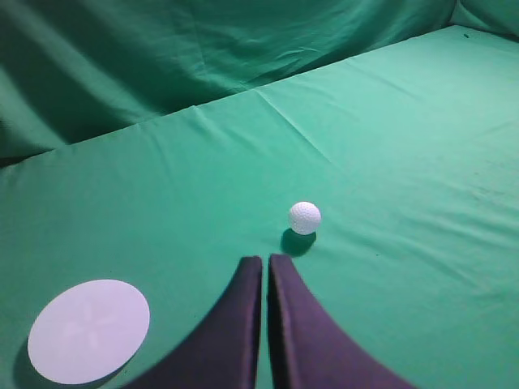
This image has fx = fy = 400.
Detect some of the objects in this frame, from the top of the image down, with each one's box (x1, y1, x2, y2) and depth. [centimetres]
1. white ball: [290, 202, 321, 235]; 46.2 cm
2. white plate: [28, 280, 150, 384]; 41.0 cm

